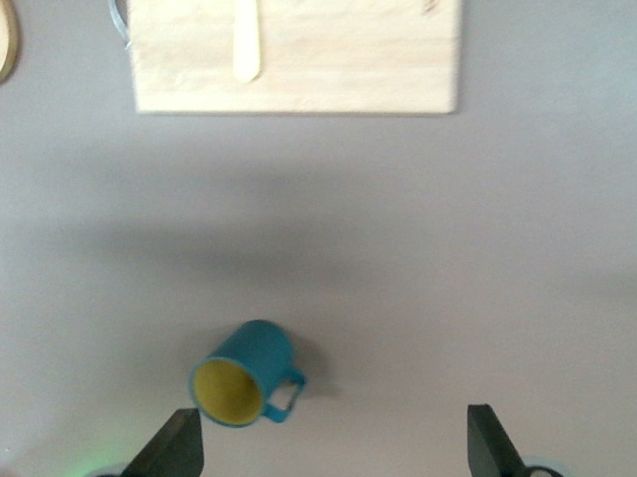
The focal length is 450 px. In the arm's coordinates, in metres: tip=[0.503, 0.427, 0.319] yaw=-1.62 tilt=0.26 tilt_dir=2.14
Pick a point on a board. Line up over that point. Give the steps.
Board: at (358, 40)
Where the gripper would land: (419, 225)
Gap right in the picture ~ -0.057 m
Gap up in the picture ~ 0.177 m
Picture right, in the arm's axes = (cos(yaw), sin(yaw)) = (cos(-1.62), sin(-1.62)) = (-0.049, -0.999)
Picture up, in the arm's axes = (-sin(yaw), cos(yaw)) = (0.999, -0.049)
Move = gap right * picture right + gap up * picture up = -0.057 * (-0.049, -0.999) + 0.177 * (0.999, -0.049) = (0.180, 0.048) m
Goal = tip + move = (0.503, 0.427) + (0.180, 0.048) = (0.683, 0.475) m
Distance to move = sqrt(0.180**2 + 0.048**2) = 0.186 m
Lined up before moving (within 0.02 m)? 0.186 >= 0.02, so no
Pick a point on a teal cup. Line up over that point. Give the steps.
Teal cup: at (233, 383)
Where the gripper would land: (419, 225)
Gap right in the picture ~ -0.200 m
Gap up in the picture ~ -0.175 m
Picture right, in the arm's axes = (cos(yaw), sin(yaw)) = (cos(-1.62), sin(-1.62)) = (-0.049, -0.999)
Picture up, in the arm's axes = (-sin(yaw), cos(yaw)) = (0.999, -0.049)
Move = gap right * picture right + gap up * picture up = -0.200 * (-0.049, -0.999) + (-0.175) * (0.999, -0.049) = (-0.165, 0.208) m
Goal = tip + move = (0.503, 0.427) + (-0.165, 0.208) = (0.338, 0.635) m
Distance to move = sqrt((-0.165)**2 + 0.208**2) = 0.265 m
Lined up before moving (within 0.02 m)? 0.265 >= 0.02, so no
